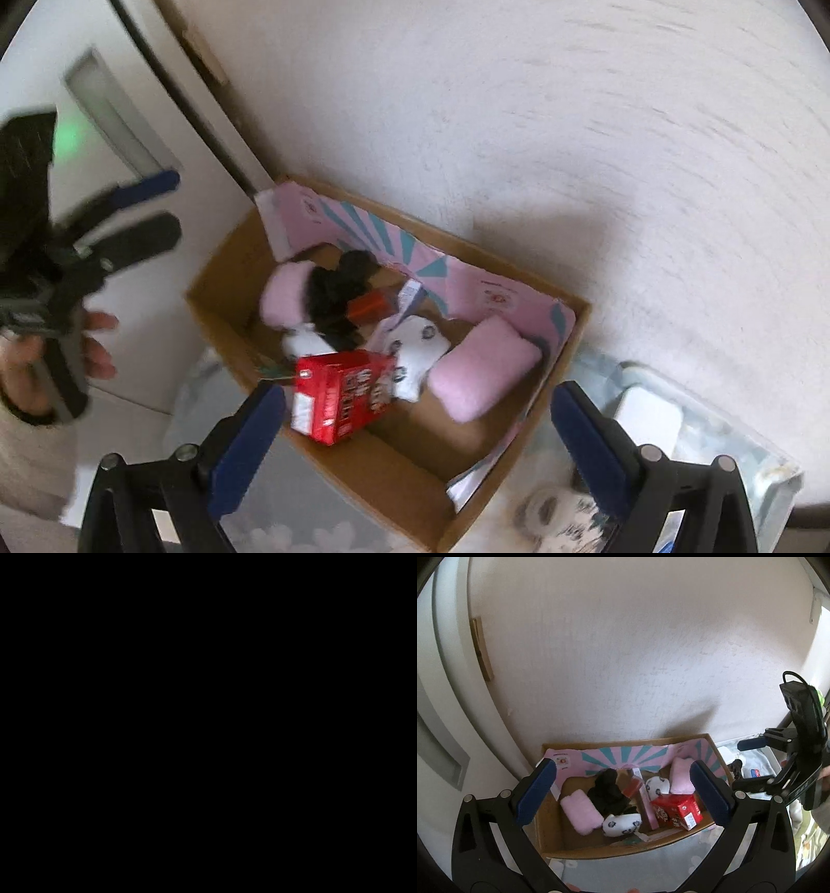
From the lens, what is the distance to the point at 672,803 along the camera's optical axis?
0.654ft

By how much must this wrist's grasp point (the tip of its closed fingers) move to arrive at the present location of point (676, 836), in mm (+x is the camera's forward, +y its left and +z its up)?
(39, -73, -120)

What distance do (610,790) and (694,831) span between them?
15.4cm

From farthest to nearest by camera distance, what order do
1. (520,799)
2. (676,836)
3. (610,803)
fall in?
(610,803) > (676,836) > (520,799)

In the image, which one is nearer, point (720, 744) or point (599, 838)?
point (599, 838)

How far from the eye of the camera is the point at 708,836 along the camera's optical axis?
0.755 feet

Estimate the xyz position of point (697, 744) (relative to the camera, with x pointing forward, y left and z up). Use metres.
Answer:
(0.292, -0.148, -0.041)

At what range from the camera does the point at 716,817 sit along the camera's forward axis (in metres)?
0.06

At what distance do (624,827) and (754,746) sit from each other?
0.787ft

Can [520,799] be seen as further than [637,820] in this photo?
No

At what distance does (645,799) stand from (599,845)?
12.0 centimetres

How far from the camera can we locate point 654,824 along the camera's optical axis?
0.24 meters

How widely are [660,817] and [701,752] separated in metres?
0.15

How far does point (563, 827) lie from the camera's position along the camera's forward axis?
0.23 metres

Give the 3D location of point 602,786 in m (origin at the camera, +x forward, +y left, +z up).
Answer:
(0.260, 0.037, -0.109)

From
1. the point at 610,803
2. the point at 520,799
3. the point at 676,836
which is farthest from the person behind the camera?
the point at 610,803

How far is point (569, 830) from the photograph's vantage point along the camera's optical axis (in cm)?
22.6

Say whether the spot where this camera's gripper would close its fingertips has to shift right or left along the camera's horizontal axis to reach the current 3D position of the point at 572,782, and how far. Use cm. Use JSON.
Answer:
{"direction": "left", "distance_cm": 10.0}

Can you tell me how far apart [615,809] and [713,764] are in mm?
195

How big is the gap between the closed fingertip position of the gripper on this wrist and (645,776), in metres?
0.20

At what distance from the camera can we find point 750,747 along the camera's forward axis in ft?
0.62

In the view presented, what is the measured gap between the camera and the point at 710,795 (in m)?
0.07

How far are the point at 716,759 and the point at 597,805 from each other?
0.23 meters

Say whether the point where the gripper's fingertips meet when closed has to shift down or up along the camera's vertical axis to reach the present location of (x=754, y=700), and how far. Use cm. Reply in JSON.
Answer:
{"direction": "up", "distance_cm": 8.9}

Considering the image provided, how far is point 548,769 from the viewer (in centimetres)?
9.2

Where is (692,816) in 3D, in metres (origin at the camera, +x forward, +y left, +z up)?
(0.177, -0.095, -0.128)

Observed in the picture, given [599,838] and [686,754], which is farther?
[686,754]
